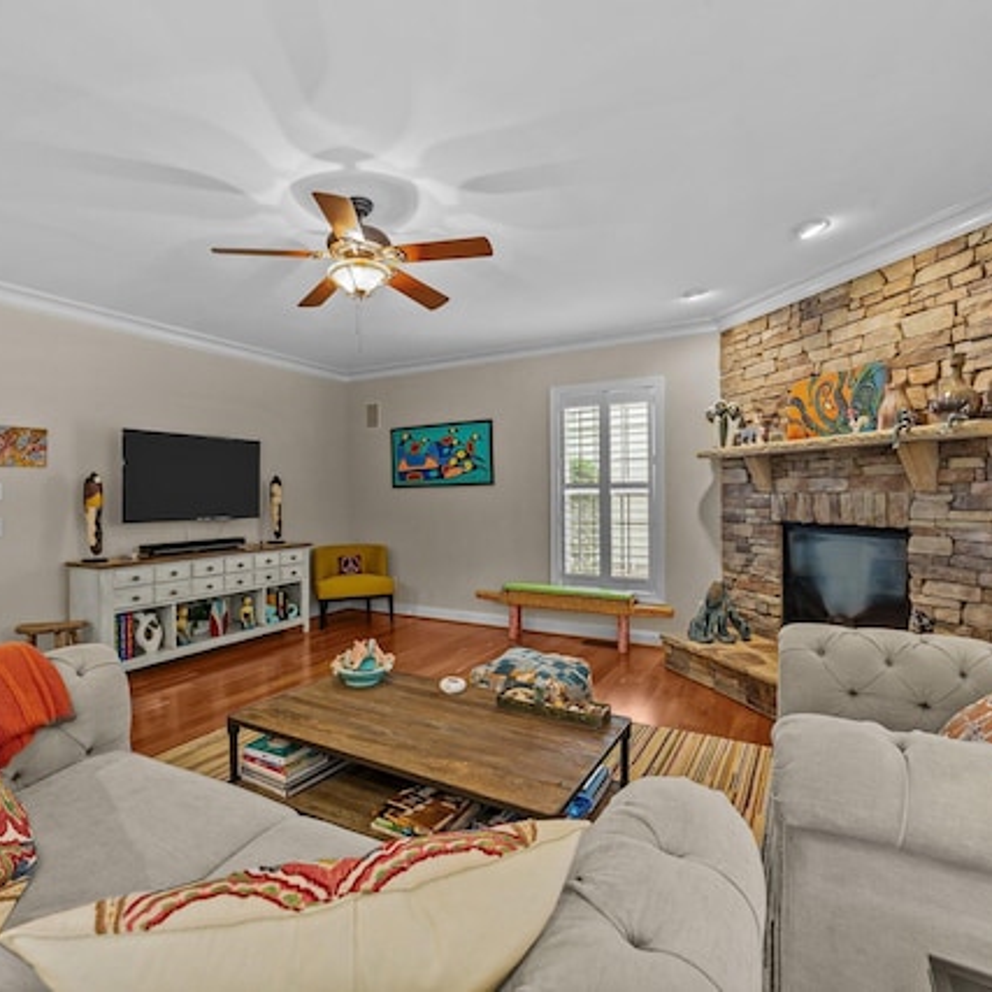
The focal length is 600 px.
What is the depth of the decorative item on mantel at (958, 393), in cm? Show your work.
Edges: (952, 352), (952, 425)
Actual size ≈ 32.9 cm
Size in pixels = 425 − 352 = 73 px
Depth = focal length × actual size ÷ size in pixels = 600 × 32.9 ÷ 73 = 270.4 cm
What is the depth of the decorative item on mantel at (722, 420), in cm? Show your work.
Edges: (711, 406), (729, 443)
Actual size ≈ 28.7 cm
Size in pixels = √((729 − 711)² + (443 − 406)²) = 41 px
Depth = focal length × actual size ÷ size in pixels = 600 × 28.7 ÷ 41 = 420.0 cm
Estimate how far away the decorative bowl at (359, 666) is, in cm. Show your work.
Edges: (331, 664), (394, 664)
Actual size ≈ 27.1 cm
Size in pixels = 394 − 331 = 63 px
Depth = focal length × actual size ÷ size in pixels = 600 × 27.1 ÷ 63 = 258.1 cm
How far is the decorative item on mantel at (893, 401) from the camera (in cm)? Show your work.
Edges: (905, 371), (887, 430)
Actual size ≈ 30.8 cm
Size in pixels = √((905 − 887)² + (430 − 371)²) = 62 px
Depth = focal length × actual size ÷ size in pixels = 600 × 30.8 ÷ 62 = 298.1 cm
